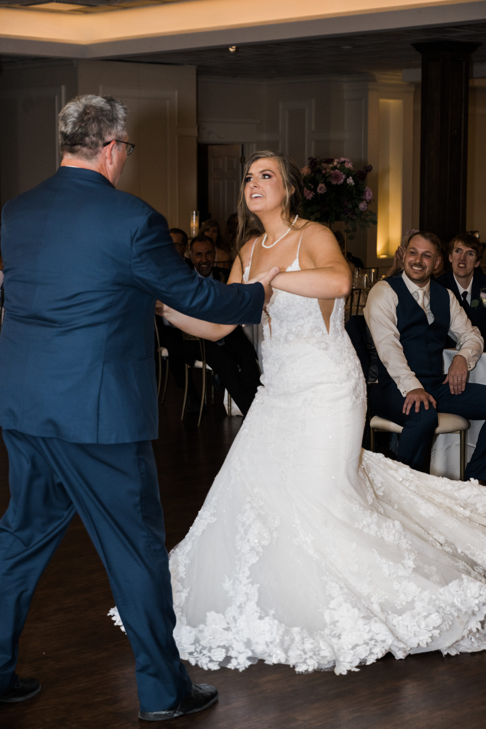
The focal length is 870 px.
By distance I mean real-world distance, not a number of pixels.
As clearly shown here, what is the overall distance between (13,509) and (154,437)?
0.46 m

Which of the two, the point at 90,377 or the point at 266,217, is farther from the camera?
the point at 266,217

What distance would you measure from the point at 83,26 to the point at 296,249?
24.3 feet

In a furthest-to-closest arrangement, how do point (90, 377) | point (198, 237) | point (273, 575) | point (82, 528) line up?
point (198, 237) > point (82, 528) > point (273, 575) > point (90, 377)

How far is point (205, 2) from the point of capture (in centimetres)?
851

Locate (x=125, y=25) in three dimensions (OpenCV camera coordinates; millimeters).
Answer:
(-1240, -3592, 9180)

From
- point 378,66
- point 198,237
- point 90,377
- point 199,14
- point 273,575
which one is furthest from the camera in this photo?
point 378,66

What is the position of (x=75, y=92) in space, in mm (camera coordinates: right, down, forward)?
(-1904, -3091, 9852)

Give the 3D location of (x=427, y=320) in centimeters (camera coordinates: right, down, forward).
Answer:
(95, -23, 448)

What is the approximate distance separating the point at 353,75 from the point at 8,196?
482 centimetres

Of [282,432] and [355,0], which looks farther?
[355,0]

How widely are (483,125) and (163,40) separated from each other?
6.15 m

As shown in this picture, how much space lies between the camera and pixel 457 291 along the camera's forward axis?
5301 millimetres

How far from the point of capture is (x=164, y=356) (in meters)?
7.19

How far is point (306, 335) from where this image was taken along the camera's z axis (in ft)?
10.3

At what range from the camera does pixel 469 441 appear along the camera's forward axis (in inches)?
189

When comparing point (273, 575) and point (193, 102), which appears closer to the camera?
point (273, 575)

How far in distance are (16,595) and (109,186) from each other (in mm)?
1141

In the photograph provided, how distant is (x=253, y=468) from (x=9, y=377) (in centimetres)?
113

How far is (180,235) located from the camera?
8.34 metres

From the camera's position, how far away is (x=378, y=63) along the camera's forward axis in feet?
34.6

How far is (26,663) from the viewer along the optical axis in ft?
9.04

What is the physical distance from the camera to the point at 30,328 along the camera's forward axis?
218cm
